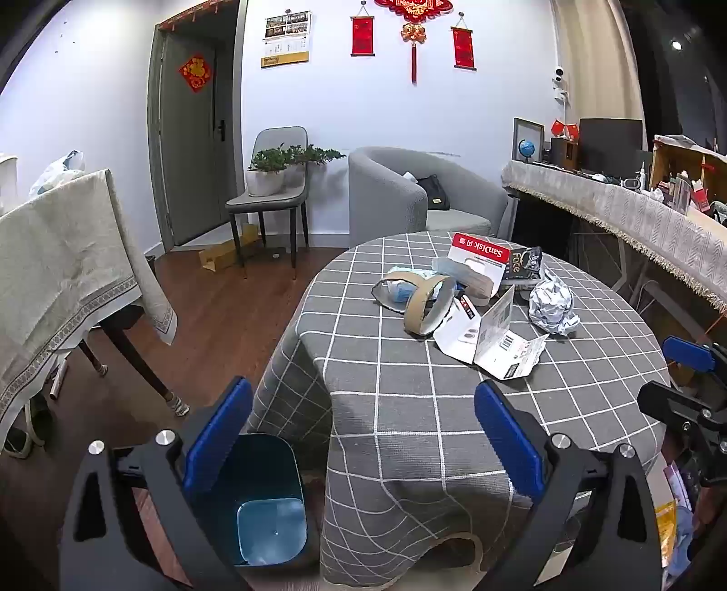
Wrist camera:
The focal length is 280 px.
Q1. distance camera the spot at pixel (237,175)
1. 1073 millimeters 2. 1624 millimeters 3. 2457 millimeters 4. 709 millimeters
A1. 2

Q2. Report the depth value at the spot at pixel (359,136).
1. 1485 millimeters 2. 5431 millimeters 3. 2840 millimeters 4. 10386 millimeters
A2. 1

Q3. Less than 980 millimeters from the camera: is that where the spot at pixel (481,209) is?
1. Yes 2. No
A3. 2

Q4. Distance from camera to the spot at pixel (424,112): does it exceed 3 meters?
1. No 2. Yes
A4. 1

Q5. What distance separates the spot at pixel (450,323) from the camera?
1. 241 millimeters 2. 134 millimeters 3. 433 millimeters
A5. 1

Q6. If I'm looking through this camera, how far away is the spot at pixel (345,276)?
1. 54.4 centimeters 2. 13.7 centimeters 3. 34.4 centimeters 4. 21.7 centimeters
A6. 3

